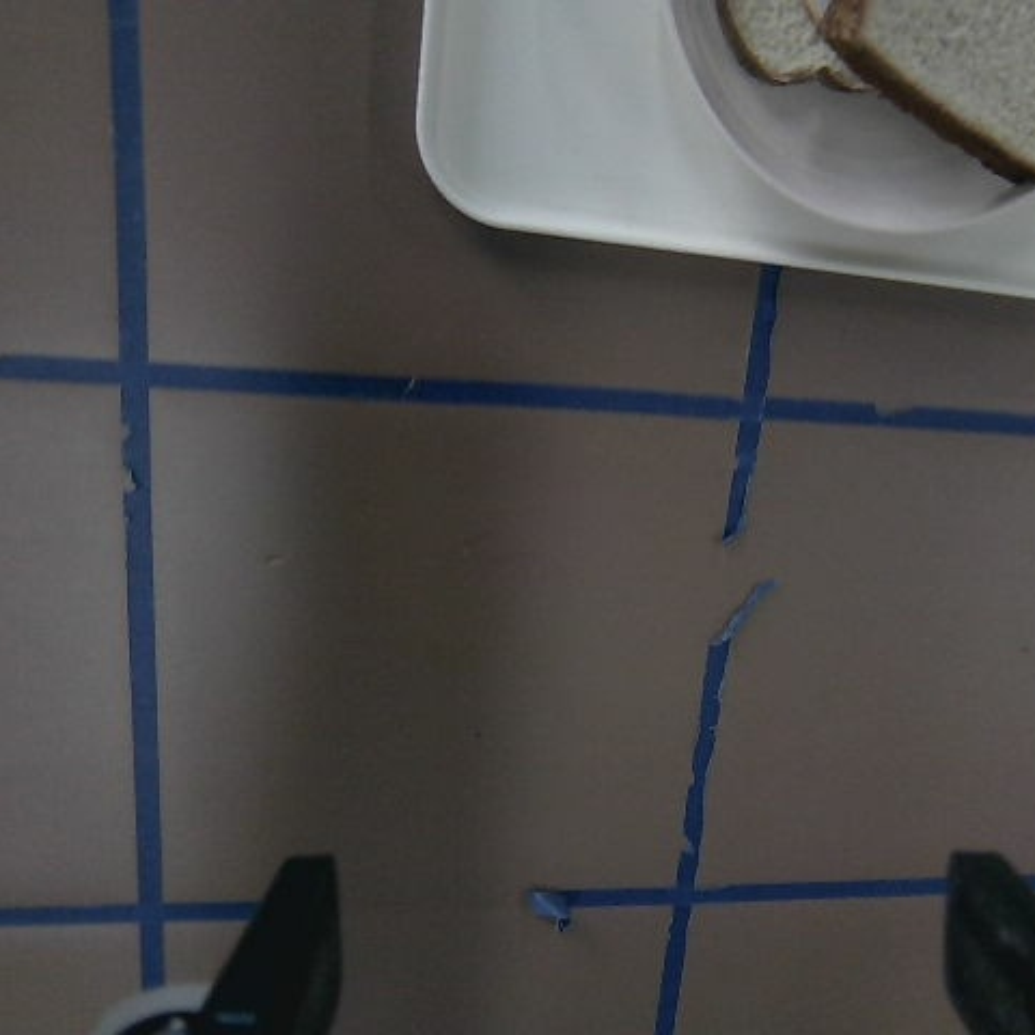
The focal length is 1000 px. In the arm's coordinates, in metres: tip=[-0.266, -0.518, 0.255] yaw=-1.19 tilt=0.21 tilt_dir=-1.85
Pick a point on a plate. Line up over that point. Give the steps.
Plate: pixel (839, 152)
Where the gripper would land: (482, 515)
Offset right in the image: about 0.145 m
Offset up in the image: about 0.138 m
Image right, in the arm's axes = (cos(yaw), sin(yaw)) = (cos(-1.19), sin(-1.19)) = (0.372, -0.928)
Image up, in the arm's axes = (-sin(yaw), cos(yaw)) = (0.928, 0.372)
Move = offset right * image right + offset up * image up = 0.145 * (0.372, -0.928) + 0.138 * (0.928, 0.372) = (0.182, -0.083) m
Goal = tip + move = (-0.266, -0.518) + (0.182, -0.083) = (-0.084, -0.601) m
Length of the move = sqrt(0.182^2 + (-0.083)^2) = 0.200 m
Lined up to begin with (within 0.02 m)? 0.200 >= 0.02, so no
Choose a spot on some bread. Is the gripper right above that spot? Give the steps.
Bread: pixel (988, 70)
Where the gripper would land: (482, 515)
Offset right in the image: about 0.179 m
Offset up in the image: about 0.160 m
Image right, in the arm's axes = (cos(yaw), sin(yaw)) = (cos(-1.19), sin(-1.19)) = (0.372, -0.928)
Image up, in the arm's axes = (-sin(yaw), cos(yaw)) = (0.928, 0.372)
Move = offset right * image right + offset up * image up = 0.179 * (0.372, -0.928) + 0.160 * (0.928, 0.372) = (0.215, -0.107) m
Goal = tip + move = (-0.266, -0.518) + (0.215, -0.107) = (-0.051, -0.625) m
Length of the move = sqrt(0.215^2 + (-0.107)^2) = 0.240 m
Lined up (within 0.02 m)? 0.240 >= 0.02, so no
